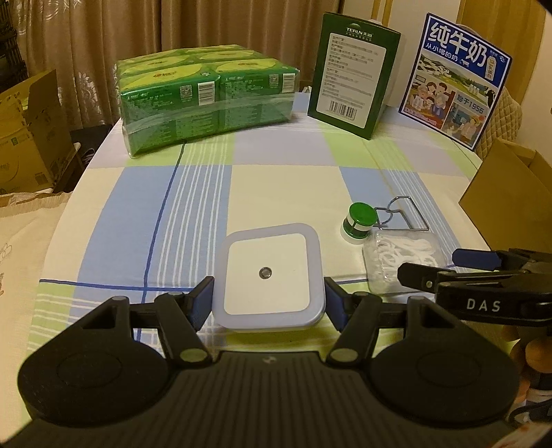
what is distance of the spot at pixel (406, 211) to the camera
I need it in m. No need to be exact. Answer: In this image, the depth of the spot at pixel (406, 211) is roughly 0.30 meters.
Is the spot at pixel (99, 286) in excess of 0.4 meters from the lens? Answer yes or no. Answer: No
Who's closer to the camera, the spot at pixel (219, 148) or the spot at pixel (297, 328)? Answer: Looking at the spot at pixel (219, 148) and the spot at pixel (297, 328), what sits nearer the lens is the spot at pixel (297, 328).
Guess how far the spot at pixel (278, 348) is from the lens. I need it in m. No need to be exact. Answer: The spot at pixel (278, 348) lies at roughly 0.18 meters from the camera.
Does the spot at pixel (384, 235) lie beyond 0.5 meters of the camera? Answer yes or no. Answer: No
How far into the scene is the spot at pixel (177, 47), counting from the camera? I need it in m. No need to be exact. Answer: From where the picture was taken, the spot at pixel (177, 47) is about 0.96 meters away.
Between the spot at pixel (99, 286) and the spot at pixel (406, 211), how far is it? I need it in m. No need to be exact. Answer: As the crow flies, the spot at pixel (406, 211) to the spot at pixel (99, 286) is 0.35 meters.
